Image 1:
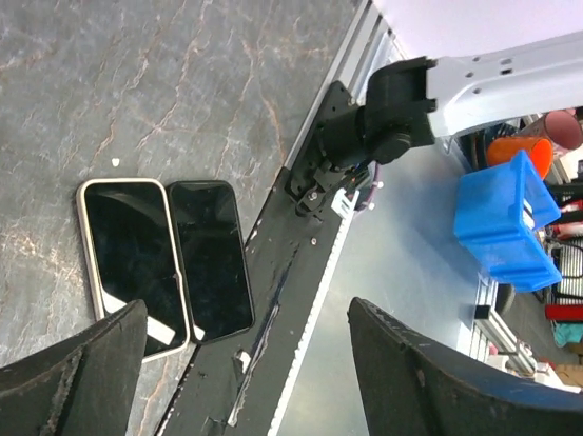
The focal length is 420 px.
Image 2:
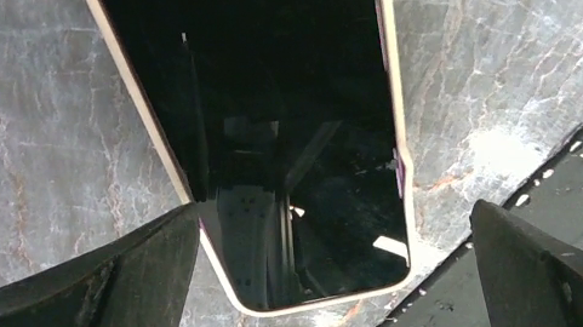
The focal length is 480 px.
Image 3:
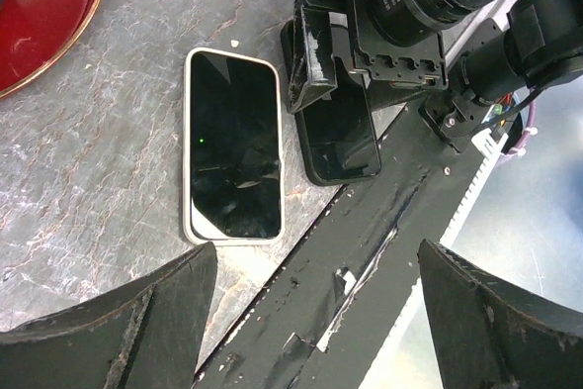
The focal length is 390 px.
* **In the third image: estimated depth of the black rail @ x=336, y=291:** 13 inches
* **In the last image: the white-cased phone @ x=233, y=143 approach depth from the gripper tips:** 6 inches
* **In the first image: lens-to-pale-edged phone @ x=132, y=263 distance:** 13 inches
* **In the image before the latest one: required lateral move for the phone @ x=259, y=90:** left
